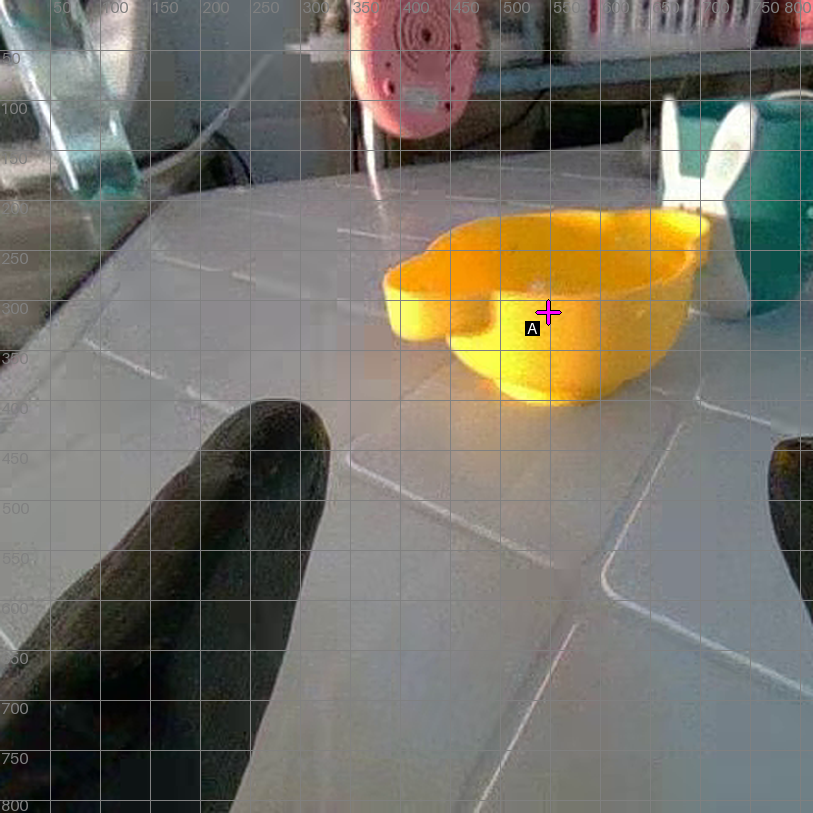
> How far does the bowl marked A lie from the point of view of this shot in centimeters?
23.6
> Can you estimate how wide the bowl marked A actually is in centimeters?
11.4
